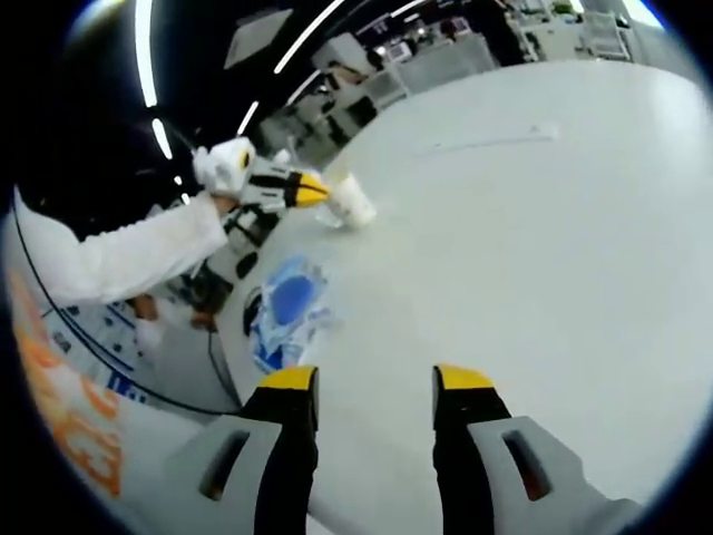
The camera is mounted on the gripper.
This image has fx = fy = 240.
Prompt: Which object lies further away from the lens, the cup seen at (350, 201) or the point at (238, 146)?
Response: cup seen at (350, 201)

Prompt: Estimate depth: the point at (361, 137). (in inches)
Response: 31.6

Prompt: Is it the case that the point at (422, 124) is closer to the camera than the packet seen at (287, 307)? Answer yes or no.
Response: no

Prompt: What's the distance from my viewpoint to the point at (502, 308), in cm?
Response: 17.4

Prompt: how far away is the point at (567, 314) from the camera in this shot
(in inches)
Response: 5.2

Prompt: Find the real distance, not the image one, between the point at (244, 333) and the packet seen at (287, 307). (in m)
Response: 0.166

